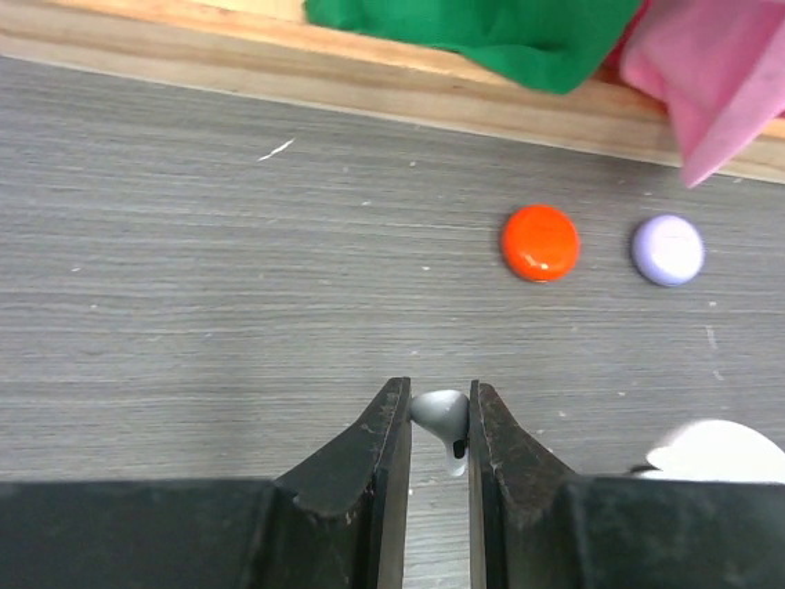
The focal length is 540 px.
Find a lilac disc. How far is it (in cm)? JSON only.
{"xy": [668, 245], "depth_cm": 35.5}
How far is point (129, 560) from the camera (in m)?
0.031
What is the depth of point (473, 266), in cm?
33.8
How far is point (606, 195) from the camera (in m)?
0.377
